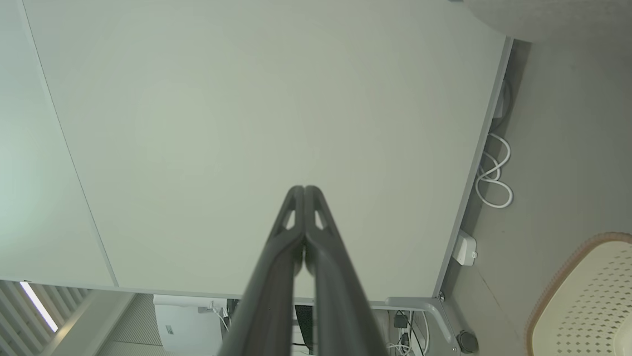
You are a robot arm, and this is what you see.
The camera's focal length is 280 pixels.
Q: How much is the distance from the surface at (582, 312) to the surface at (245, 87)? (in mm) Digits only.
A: 779
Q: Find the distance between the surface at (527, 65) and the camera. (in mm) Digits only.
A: 666
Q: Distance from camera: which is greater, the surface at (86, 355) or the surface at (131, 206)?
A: surface at (86, 355)
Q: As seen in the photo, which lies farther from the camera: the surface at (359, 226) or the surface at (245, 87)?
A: surface at (359, 226)
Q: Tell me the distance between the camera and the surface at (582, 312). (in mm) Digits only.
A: 411
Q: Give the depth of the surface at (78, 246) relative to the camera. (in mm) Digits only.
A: 901
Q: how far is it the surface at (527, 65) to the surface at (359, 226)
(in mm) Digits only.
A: 604
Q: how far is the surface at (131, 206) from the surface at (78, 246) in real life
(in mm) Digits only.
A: 312
